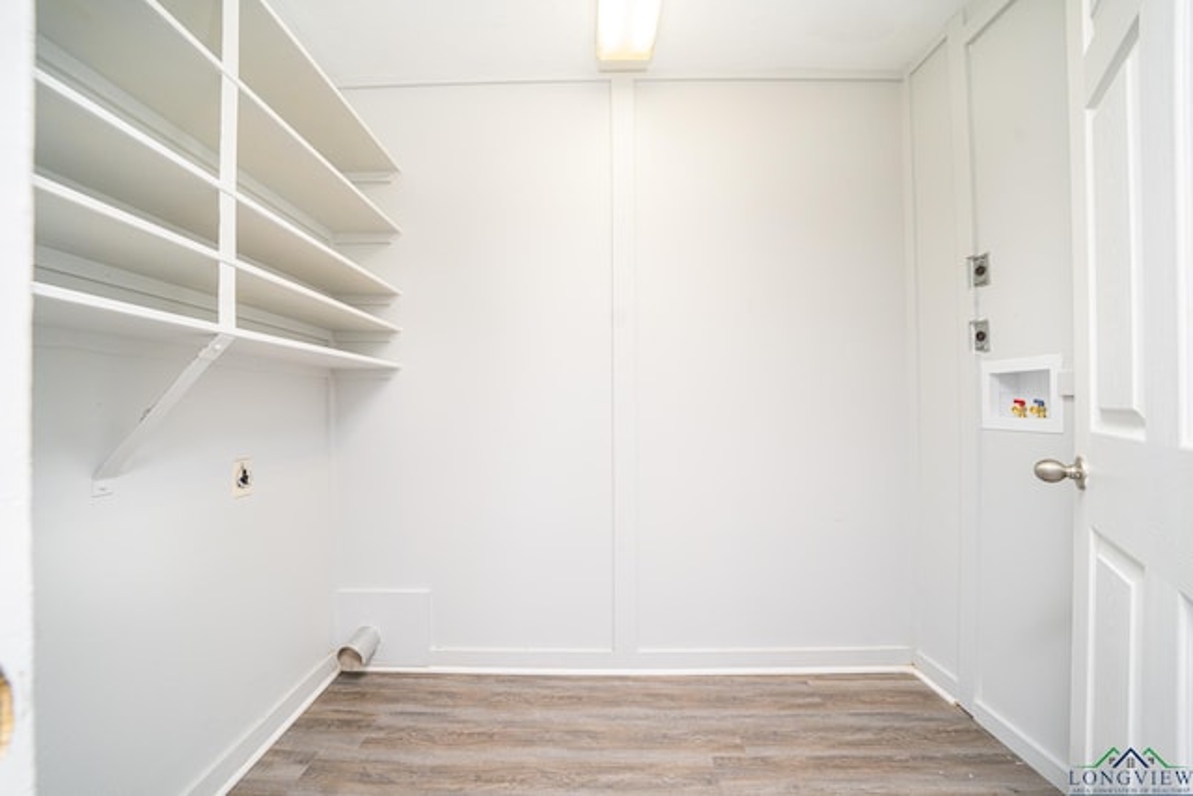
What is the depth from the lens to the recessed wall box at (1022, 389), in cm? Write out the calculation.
Opposite edges: (981, 398), (1063, 398)
Real size across the line of sight ≈ 26.0 cm
Size in pixels = 1063 − 981 = 82 px
Focal length ≈ 430 px
Distance = focal length × real size / size in pixels = 430 × 26.0 / 82 = 136.3 cm
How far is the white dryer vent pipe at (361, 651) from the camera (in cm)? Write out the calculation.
Opposite edges: (378, 631), (340, 670)
Real size across the line of sight ≈ 21.3 cm
Size in pixels = √((378 − 340)² + (670 − 631)²) = 54 px
Distance = focal length × real size / size in pixels = 430 × 21.3 / 54 = 169.6 cm
